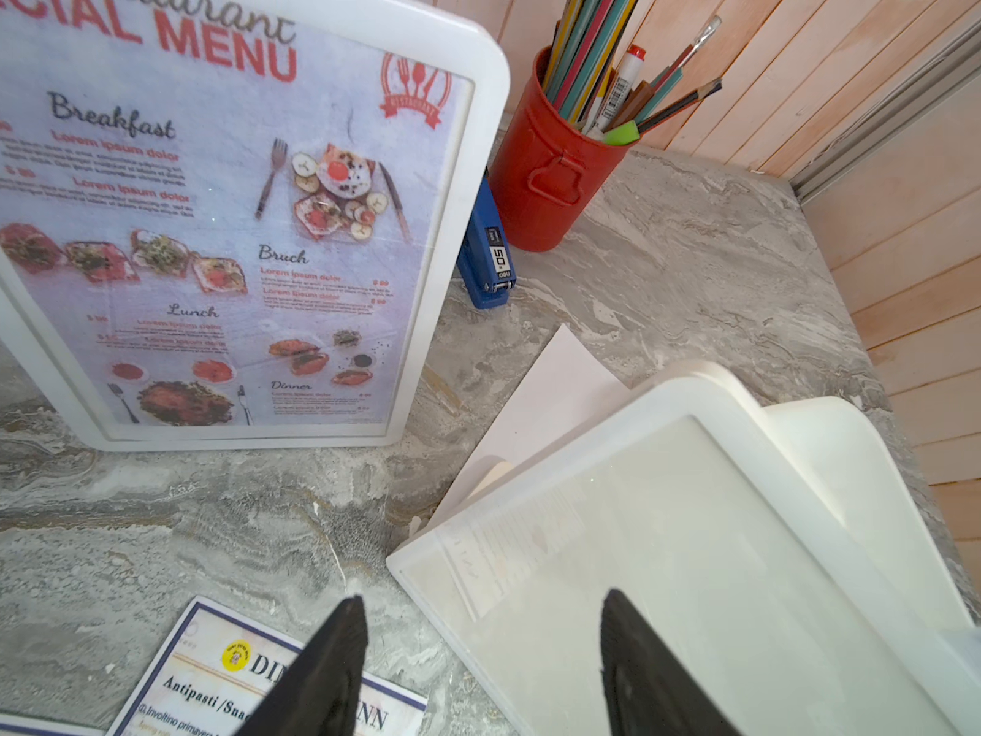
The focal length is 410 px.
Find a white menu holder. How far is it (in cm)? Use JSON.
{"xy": [723, 507], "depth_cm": 11.2}
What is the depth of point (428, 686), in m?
0.238
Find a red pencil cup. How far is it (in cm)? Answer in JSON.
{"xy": [552, 167], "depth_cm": 30.0}
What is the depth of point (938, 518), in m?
0.476
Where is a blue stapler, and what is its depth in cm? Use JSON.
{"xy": [482, 262], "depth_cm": 31.7}
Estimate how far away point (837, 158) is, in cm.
59.1
